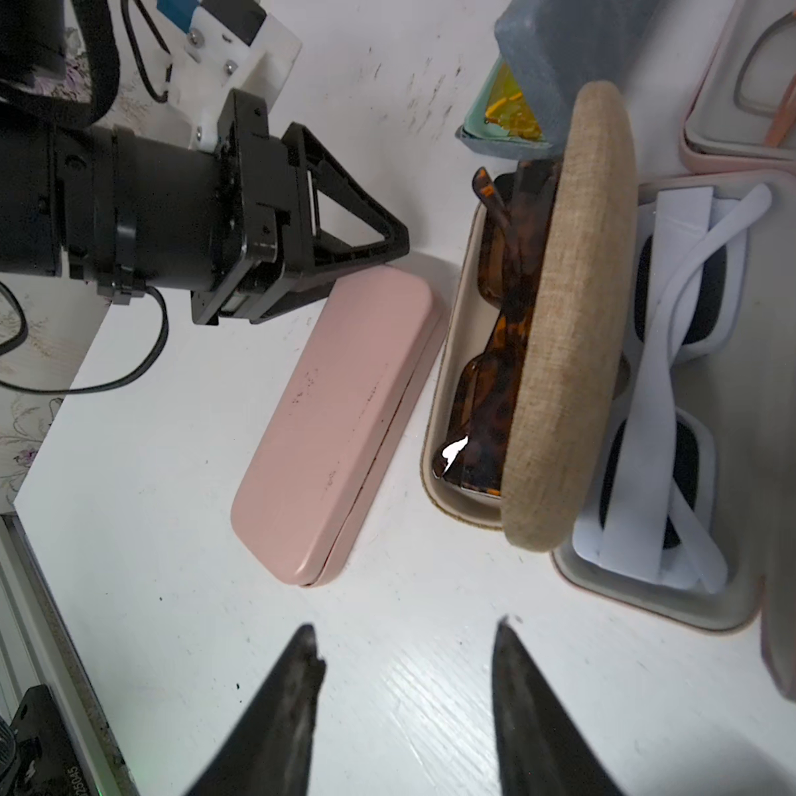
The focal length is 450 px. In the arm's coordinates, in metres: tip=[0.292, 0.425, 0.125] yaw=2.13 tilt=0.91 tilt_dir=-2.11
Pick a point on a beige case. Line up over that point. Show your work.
Beige case: at (568, 310)
Spot straight below the gripper: (528, 603)
Error right in the picture ≈ 0.038 m
Error up in the picture ≈ 0.086 m
Picture right, in the arm's axes = (cos(yaw), sin(yaw)) = (cos(2.13), sin(2.13)) = (-0.531, 0.848)
Picture up, in the arm's axes = (-sin(yaw), cos(yaw)) = (-0.848, -0.531)
Move = error right × picture right + error up × picture up = 0.038 × (-0.531, 0.848) + 0.086 × (-0.848, -0.531) = (-0.093, -0.013) m
Goal = tip + move = (0.292, 0.425) + (-0.093, -0.013) = (0.199, 0.412) m
Distance to move = √((-0.093)² + (-0.013)²) = 0.094 m
Already lined up (within 0.02 m)? 0.094 ≥ 0.02, so no
